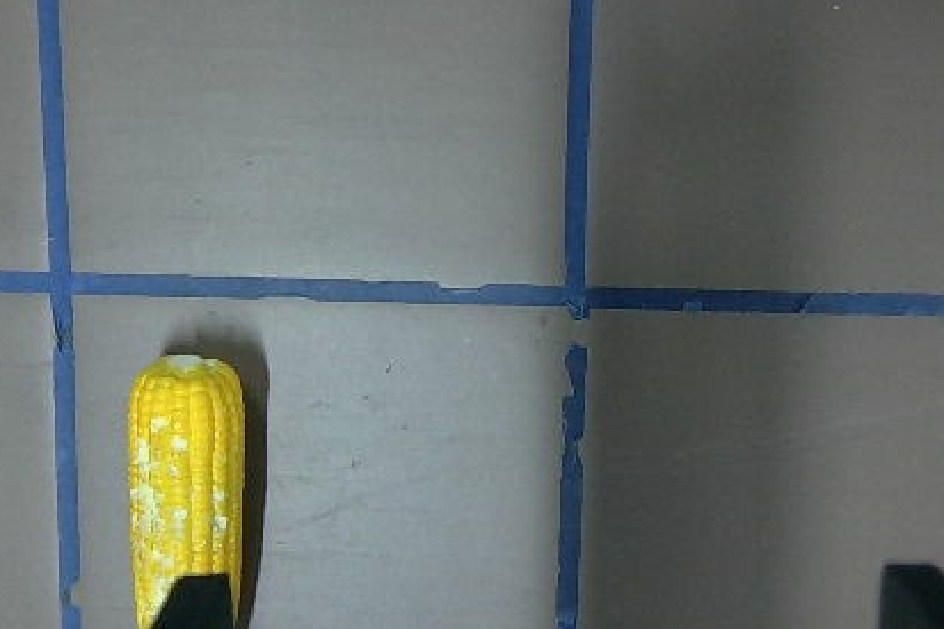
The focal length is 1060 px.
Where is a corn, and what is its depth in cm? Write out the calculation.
Position in the image: (188, 417)
Edges: (131, 495), (241, 495)
Size in pixels = 241 - 131 = 110 px
Actual size: about 4.6 cm
Depth = focal length * actual size / size in pixels = 1060 * 4.6 / 110 = 44.3 cm
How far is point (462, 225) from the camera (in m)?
0.482
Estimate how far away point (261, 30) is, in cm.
47.4
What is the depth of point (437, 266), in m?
0.485
